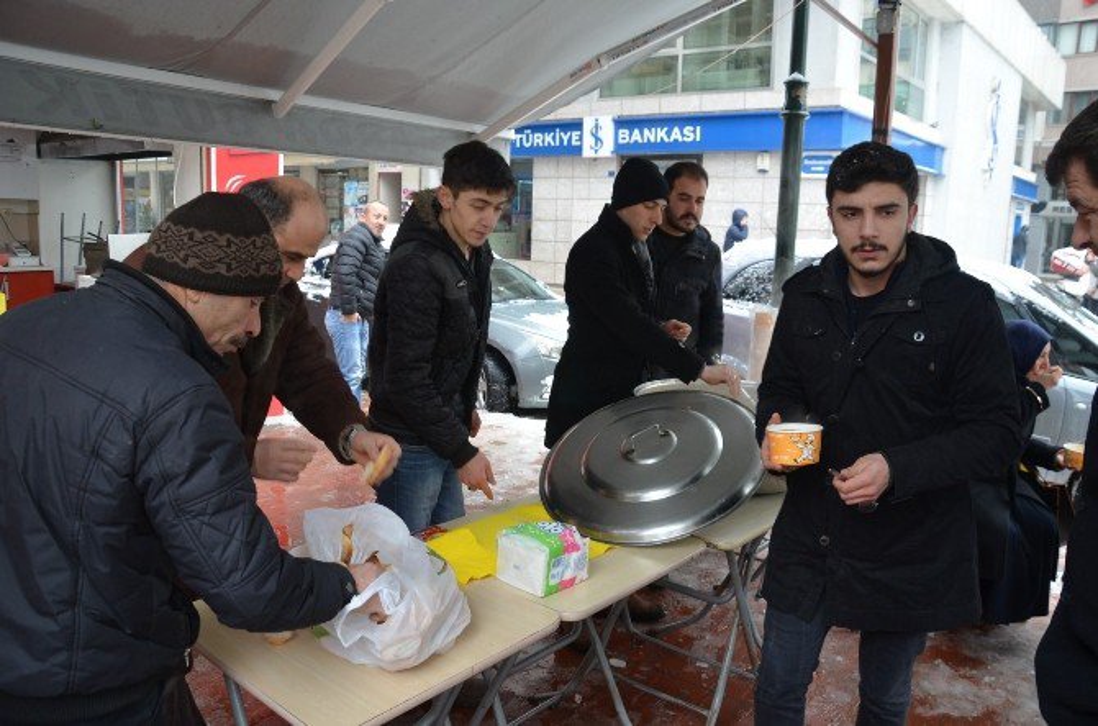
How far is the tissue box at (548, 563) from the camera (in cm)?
196.0
